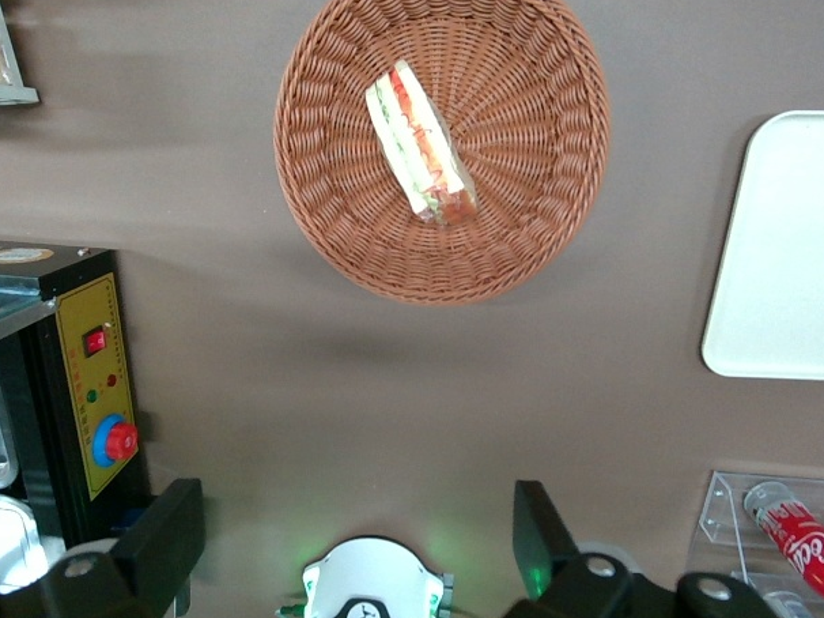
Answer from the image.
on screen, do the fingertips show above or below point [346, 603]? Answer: above
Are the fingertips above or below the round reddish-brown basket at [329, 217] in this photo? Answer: below
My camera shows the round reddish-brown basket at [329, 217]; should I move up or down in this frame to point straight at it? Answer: up
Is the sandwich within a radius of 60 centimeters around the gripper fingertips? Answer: yes
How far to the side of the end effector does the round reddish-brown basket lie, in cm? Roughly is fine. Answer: 6 left
